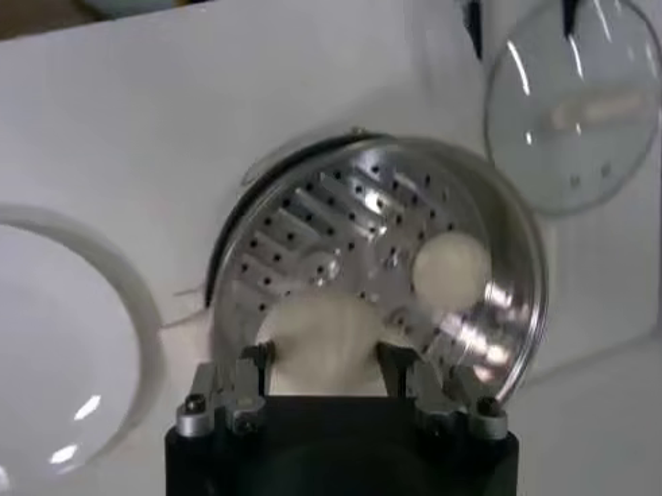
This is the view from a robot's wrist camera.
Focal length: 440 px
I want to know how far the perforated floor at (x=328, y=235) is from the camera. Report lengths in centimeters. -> 40.6
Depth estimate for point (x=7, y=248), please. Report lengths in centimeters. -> 44.2
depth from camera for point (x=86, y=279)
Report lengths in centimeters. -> 47.1
